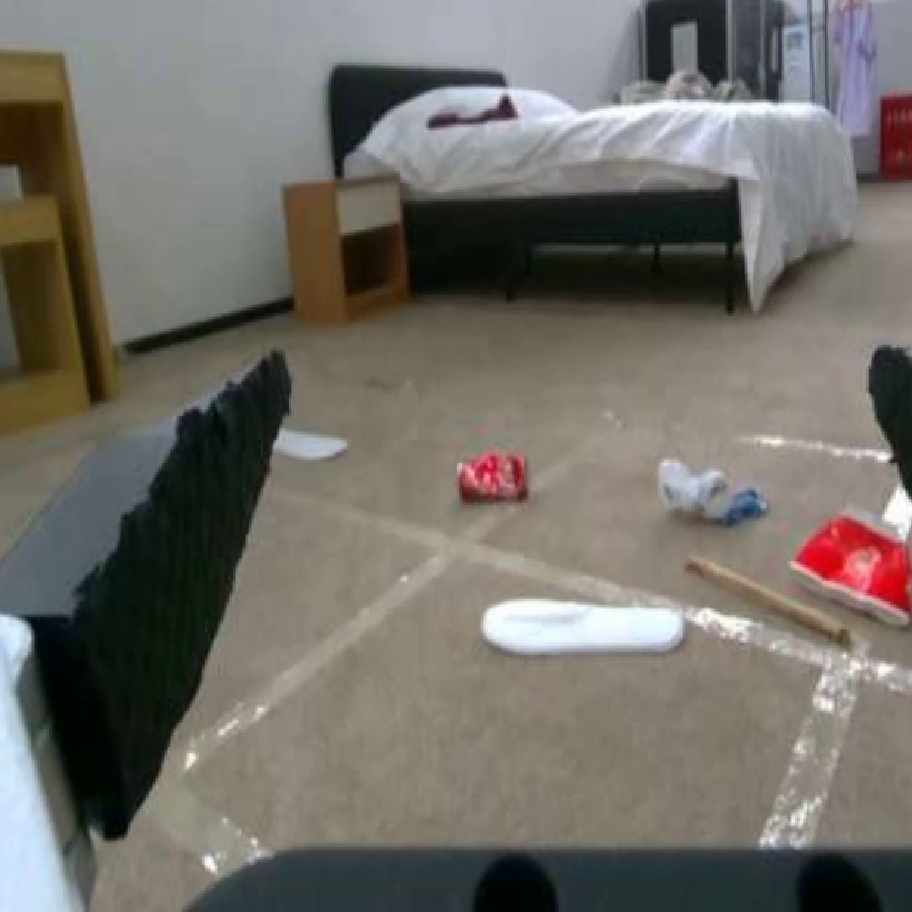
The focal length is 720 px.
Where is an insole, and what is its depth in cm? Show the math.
Position in the image: (583, 626)
Edge pixels: (480, 627), (685, 627)
Apparent span = 685 − 480 = 205 px
Physical span ≈ 27.9 cm
Depth = focal length × physical span / apparent span = 720 × 27.9 / 205 = 98.0 cm
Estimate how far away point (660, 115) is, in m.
2.599
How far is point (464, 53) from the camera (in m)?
4.280
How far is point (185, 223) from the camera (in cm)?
291.7
